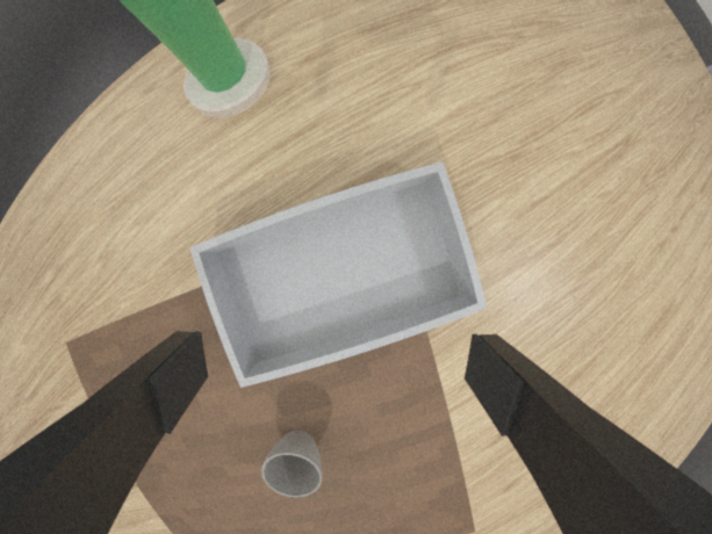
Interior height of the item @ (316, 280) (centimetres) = 4 centimeters
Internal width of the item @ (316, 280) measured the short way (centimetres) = 11 centimeters
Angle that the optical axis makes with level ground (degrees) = 87 deg
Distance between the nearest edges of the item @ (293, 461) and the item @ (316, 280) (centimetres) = 7 centimeters
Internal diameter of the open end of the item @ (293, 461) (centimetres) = 5 centimeters
